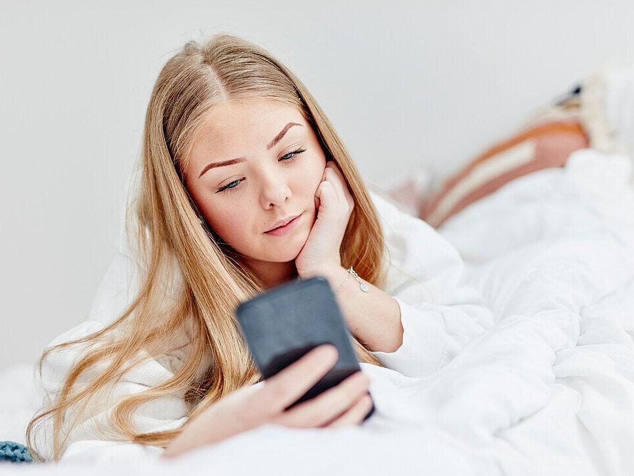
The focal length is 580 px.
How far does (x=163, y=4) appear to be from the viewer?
1784 millimetres

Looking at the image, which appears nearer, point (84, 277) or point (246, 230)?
point (246, 230)

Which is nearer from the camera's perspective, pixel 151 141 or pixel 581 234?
pixel 151 141

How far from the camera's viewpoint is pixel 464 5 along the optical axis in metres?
1.76

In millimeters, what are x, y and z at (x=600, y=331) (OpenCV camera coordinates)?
(374, 123, 764)

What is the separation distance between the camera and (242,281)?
2.92 feet

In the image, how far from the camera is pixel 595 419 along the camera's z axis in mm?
606

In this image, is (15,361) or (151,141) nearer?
(151,141)

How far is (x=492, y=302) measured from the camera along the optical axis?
1039 mm

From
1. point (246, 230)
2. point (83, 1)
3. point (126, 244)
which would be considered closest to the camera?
point (246, 230)

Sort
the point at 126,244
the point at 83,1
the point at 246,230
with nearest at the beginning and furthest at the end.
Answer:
1. the point at 246,230
2. the point at 126,244
3. the point at 83,1

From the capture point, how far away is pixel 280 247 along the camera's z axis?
2.82 feet

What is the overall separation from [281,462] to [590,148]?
1.24m

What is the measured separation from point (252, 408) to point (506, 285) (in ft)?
2.05

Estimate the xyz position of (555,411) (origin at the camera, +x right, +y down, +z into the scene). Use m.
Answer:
(0.25, 0.18, 0.62)

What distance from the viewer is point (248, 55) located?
2.92 feet

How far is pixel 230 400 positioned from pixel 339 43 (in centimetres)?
144

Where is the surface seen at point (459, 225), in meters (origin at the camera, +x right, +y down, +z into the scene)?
(0.34, -0.03, 1.38)

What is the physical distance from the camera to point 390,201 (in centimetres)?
122

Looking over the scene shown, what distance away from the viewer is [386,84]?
1830 millimetres

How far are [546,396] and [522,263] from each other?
1.50 ft

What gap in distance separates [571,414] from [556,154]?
91 centimetres

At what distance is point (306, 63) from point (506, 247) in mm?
893
